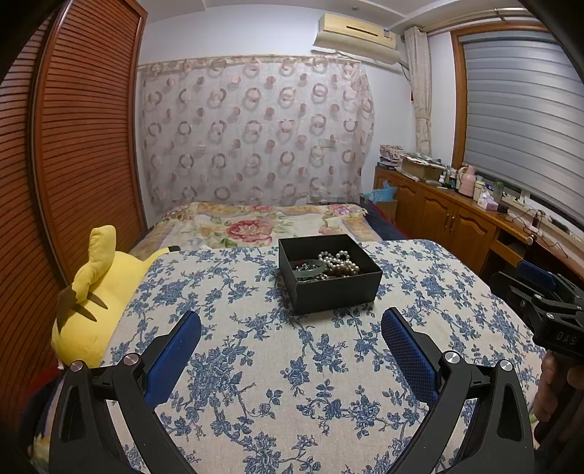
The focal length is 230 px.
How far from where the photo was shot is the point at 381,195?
189.7 centimetres

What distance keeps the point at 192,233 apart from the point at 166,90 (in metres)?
1.58

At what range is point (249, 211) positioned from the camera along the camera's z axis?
1.44m

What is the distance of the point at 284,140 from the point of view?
1.94m

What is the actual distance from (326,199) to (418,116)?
1.35 meters

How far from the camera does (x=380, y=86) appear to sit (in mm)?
1769

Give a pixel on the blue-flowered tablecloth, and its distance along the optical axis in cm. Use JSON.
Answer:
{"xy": [256, 383], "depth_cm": 20.5}

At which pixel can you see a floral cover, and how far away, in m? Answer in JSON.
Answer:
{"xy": [256, 222], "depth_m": 1.288}

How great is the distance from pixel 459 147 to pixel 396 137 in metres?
0.78

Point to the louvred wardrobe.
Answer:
[73, 146]

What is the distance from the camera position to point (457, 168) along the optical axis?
5.016 feet

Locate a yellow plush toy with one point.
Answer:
(91, 292)

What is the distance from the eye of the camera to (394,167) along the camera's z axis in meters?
1.96

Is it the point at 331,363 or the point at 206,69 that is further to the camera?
the point at 206,69

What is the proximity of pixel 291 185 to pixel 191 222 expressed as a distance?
4.020 feet

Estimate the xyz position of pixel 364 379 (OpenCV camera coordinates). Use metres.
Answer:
(0.081, 0.145, 0.209)

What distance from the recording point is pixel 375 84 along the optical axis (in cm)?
175.4

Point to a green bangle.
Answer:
(310,268)

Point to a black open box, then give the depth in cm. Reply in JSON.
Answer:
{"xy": [334, 292], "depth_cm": 29.2}

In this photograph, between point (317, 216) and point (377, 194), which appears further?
point (377, 194)

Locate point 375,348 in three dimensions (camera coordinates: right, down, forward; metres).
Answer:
(0.105, 0.125, 0.247)

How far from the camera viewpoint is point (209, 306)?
306mm

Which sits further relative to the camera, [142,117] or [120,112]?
[142,117]
